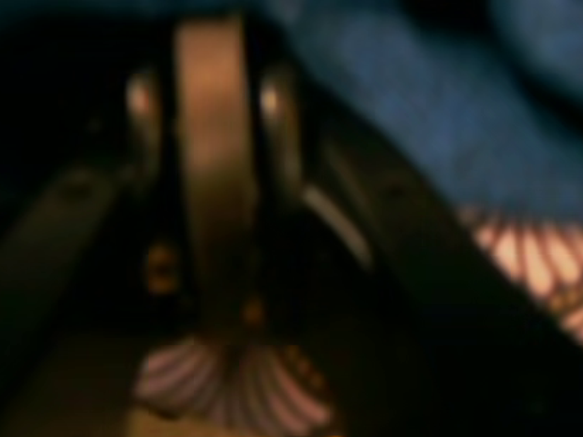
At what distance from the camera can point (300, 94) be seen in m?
0.10

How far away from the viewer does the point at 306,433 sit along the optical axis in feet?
0.41

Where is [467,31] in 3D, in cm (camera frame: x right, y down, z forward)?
(2.5, -2.7, 11.1)

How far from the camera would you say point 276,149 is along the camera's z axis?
0.09m

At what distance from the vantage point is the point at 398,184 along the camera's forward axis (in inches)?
3.24

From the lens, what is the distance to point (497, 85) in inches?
4.40

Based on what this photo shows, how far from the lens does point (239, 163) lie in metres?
0.09

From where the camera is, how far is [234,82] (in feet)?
0.31

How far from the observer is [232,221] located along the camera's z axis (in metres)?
0.10

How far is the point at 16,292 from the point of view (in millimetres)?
68
